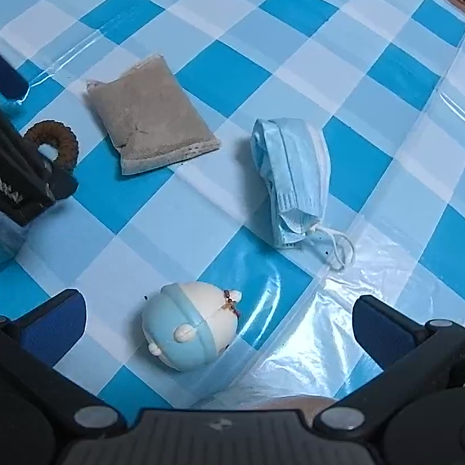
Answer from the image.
Picture this frame reflected across its vertical center line. On which side of the blue face mask, left or right, does the toy land?
Answer:
right
Which direction, right or left, should a viewer glance to move from the toy over to the blue face mask in this picture?
Answer:
right
